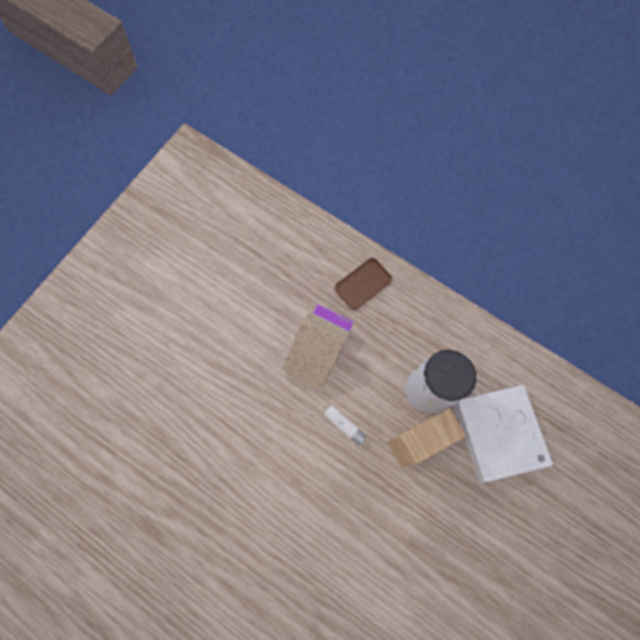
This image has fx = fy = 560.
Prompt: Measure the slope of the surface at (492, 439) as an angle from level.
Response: about 0 degrees

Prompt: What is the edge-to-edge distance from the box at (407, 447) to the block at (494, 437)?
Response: about 0.030 metres

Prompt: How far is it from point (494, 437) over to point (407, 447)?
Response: about 0.159 metres

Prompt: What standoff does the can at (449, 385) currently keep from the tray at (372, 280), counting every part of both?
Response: about 0.124 metres

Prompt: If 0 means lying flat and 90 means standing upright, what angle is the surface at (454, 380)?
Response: about 0 degrees

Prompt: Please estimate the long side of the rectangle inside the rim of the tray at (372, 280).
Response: about 0.078 metres

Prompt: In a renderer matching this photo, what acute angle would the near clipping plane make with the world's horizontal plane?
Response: about 17 degrees

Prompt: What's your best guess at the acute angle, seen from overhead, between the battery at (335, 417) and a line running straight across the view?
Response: about 41 degrees

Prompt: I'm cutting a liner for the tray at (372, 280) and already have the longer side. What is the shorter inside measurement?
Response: about 0.047 metres

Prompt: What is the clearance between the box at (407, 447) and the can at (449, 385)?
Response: about 0.007 metres

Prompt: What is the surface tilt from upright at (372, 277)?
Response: about 89 degrees

